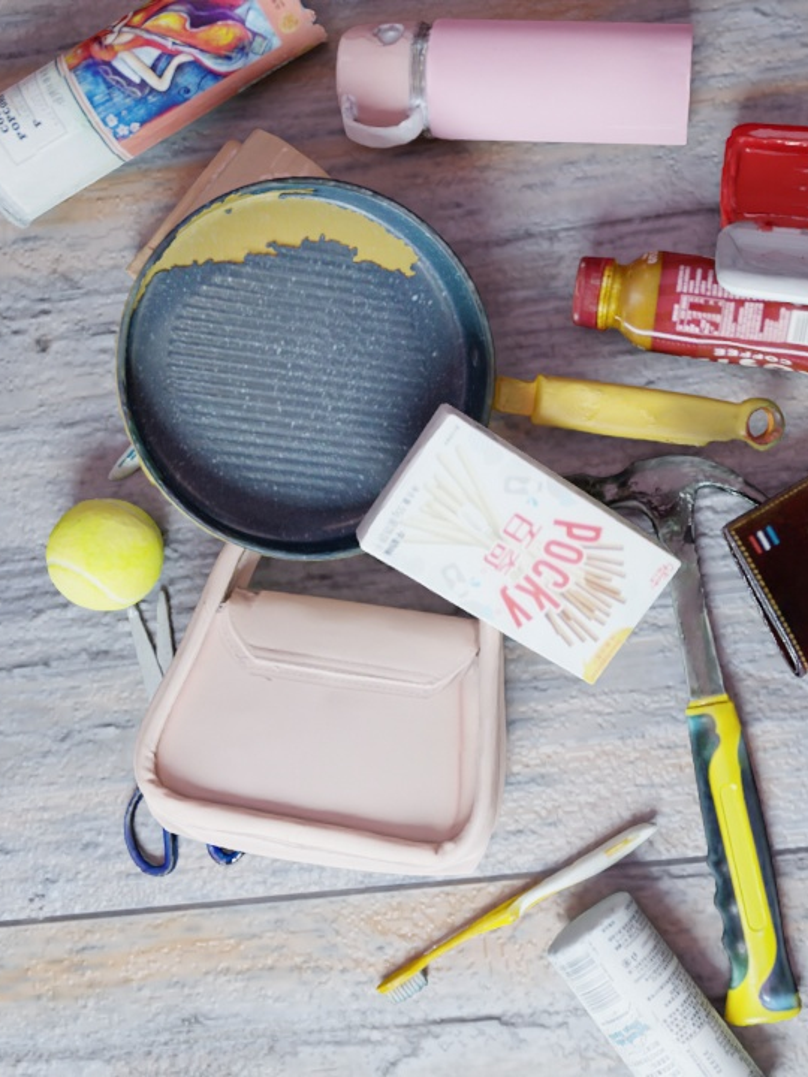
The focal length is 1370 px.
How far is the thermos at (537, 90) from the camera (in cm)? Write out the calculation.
Opposite edges: (336, 83), (690, 81)
Physical size parallel to the image plane ≈ 19.9 cm
Size in pixels = √((690 − 336)² + (83 − 81)²) = 354 px
Depth = focal length × physical size / size in pixels = 1370 × 19.9 / 354 = 77.0 cm
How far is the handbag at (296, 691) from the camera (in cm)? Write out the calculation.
Opposite edges: (158, 686), (502, 791)
Physical size parallel to the image plane ≈ 20.1 cm
Size in pixels = √((502 − 158)² + (791 − 686)²) = 360 px
Depth = focal length × physical size / size in pixels = 1370 × 20.1 / 360 = 76.5 cm
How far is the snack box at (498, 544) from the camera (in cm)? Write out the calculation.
Opposite edges: (396, 471), (637, 626)
Physical size parallel to the image plane ≈ 15.2 cm
Size in pixels = √((637 − 396)² + (626 − 471)²) = 287 px
Depth = focal length × physical size / size in pixels = 1370 × 15.2 / 287 = 72.6 cm
